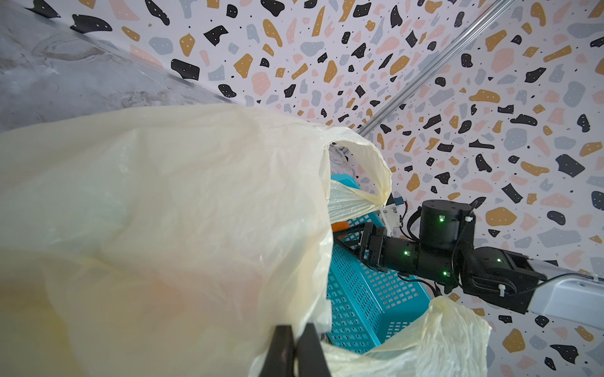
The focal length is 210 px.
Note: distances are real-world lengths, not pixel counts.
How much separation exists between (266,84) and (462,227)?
0.529m

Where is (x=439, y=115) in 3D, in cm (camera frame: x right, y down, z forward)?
(49.5, -27.4, 73.8)

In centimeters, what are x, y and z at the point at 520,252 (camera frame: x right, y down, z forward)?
(64.0, 14.2, 60.6)

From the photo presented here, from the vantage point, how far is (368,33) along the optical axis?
558 millimetres

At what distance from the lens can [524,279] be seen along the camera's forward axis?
0.276m

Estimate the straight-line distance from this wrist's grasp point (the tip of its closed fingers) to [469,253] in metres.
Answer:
0.329

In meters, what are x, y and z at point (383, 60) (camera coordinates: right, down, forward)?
(0.262, -0.400, 0.648)

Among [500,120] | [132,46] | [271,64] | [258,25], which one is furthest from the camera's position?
[500,120]

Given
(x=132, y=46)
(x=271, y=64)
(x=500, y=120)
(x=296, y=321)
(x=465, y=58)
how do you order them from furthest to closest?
(x=465, y=58) → (x=500, y=120) → (x=271, y=64) → (x=132, y=46) → (x=296, y=321)

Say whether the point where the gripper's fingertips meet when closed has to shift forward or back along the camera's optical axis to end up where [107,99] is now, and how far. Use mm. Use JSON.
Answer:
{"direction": "forward", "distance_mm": 216}

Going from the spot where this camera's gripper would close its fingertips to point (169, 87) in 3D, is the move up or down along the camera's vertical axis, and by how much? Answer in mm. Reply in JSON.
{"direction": "up", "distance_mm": 252}

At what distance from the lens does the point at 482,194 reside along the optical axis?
0.664m

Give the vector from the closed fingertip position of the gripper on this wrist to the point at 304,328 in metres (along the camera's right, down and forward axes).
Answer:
(0.003, -0.003, -0.011)

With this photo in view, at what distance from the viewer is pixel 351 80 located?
0.665 meters

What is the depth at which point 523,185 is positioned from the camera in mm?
608

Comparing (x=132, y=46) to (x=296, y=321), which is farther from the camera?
(x=132, y=46)

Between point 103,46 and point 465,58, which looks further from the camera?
point 465,58

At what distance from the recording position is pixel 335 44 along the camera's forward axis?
0.547m

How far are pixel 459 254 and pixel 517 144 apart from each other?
552mm

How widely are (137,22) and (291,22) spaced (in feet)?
0.967

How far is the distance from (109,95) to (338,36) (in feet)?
1.642

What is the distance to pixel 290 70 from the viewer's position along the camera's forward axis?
0.562 m

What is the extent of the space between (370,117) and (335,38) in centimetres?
38.9

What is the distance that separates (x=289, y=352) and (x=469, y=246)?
346 millimetres

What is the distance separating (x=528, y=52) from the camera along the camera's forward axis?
0.604 metres

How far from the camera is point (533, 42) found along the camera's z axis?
59.7 cm

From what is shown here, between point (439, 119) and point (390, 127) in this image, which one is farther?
point (390, 127)
